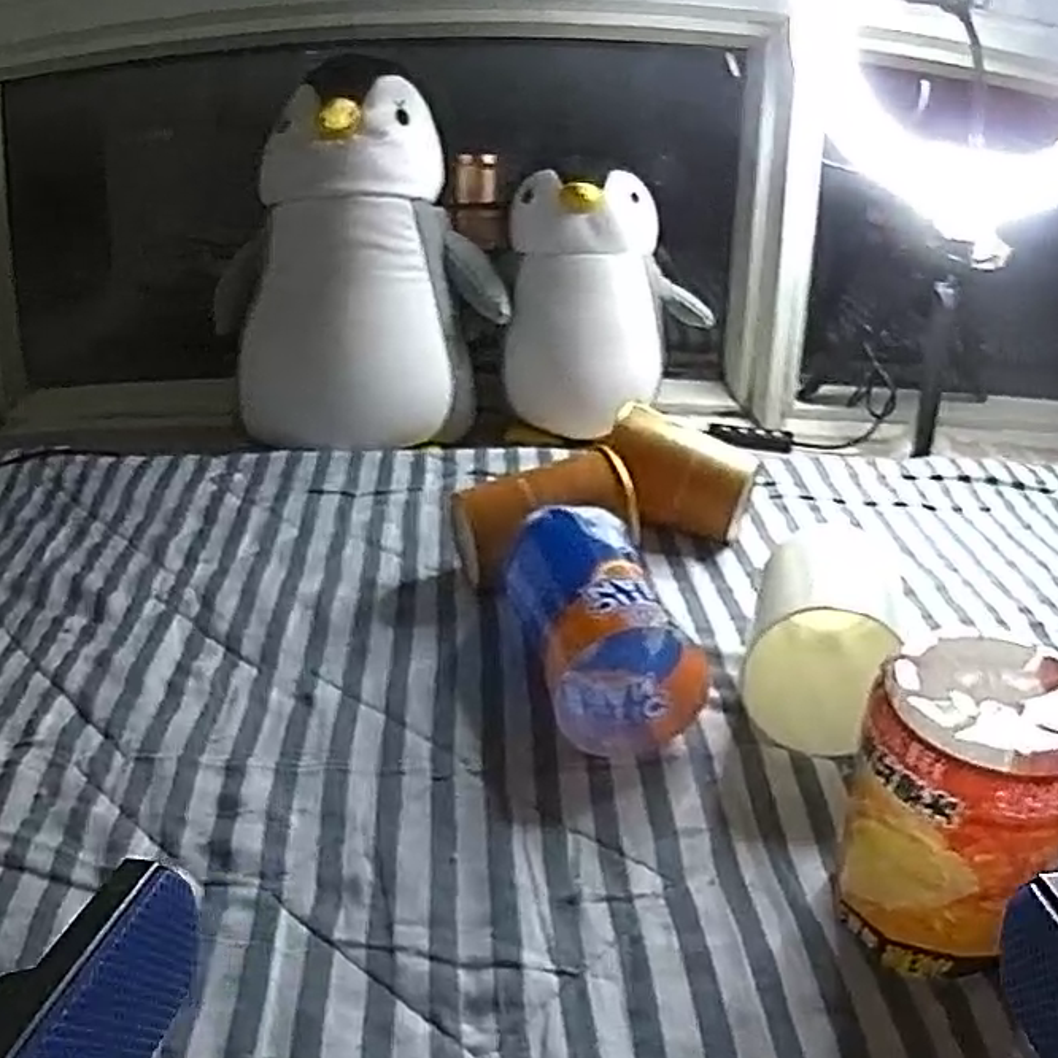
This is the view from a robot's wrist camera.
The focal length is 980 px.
**Question:** Which side, left or right, should the arm veer to deliberately nudge the white cup?
**Answer:** right

**Question:** A vertical line starts at the photo's centre and slides sideways. To reach a side edge without ever crossing the white cup, which way should it slide, right or left?
**Answer:** left

